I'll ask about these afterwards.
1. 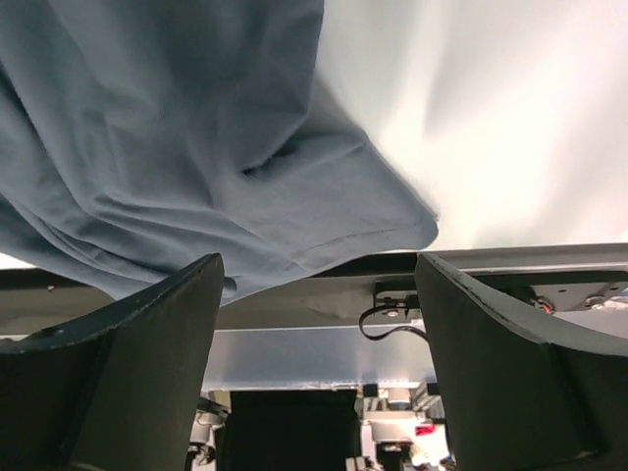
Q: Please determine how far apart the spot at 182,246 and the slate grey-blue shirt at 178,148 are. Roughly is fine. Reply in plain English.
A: From the spot at 182,246 to the slate grey-blue shirt at 178,148 it is 10 cm.
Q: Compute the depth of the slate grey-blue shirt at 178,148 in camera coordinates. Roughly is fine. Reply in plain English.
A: As far as I can tell, the slate grey-blue shirt at 178,148 is 17 cm from the camera.
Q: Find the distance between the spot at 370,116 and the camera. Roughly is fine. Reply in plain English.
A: Relative to the camera, the spot at 370,116 sits at a depth of 16 cm.
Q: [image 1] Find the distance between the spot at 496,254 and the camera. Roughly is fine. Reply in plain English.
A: From the lens, the spot at 496,254 is about 29 cm away.
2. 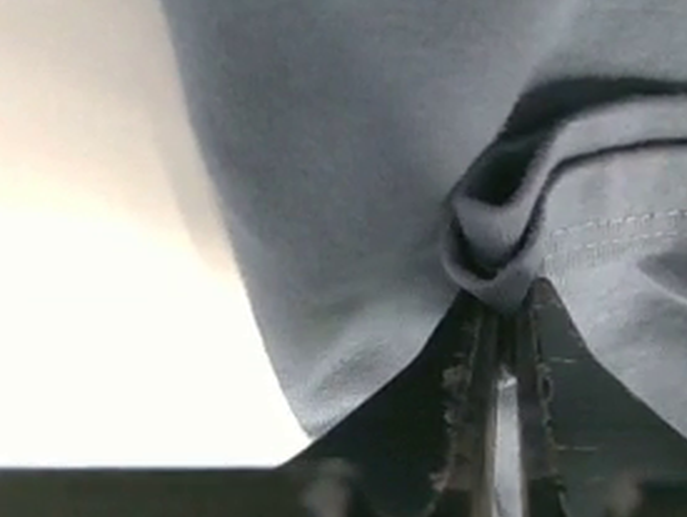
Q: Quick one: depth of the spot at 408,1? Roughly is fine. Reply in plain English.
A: Relative to the camera, the spot at 408,1 sits at a depth of 10 cm.
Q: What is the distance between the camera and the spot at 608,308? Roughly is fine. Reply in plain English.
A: Measured from the camera, the spot at 608,308 is 15 cm away.
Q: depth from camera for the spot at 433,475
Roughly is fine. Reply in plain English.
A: The distance between the lens and the spot at 433,475 is 8 cm.
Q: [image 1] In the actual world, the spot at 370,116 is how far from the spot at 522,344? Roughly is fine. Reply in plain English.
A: Between the spot at 370,116 and the spot at 522,344, the distance is 12 cm.
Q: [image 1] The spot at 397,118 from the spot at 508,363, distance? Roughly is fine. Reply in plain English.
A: Between the spot at 397,118 and the spot at 508,363, the distance is 11 cm.
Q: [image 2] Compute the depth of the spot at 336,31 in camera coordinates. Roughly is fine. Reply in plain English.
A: The camera sees the spot at 336,31 at a depth of 10 cm.
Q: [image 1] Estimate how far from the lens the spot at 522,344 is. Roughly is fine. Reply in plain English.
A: The distance between the lens and the spot at 522,344 is 8 cm.
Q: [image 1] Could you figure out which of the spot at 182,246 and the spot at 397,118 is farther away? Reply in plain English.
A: Of the spot at 182,246 and the spot at 397,118, the more remote from the camera is the spot at 182,246.
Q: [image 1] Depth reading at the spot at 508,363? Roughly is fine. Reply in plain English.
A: The camera is separated from the spot at 508,363 by 8 cm.
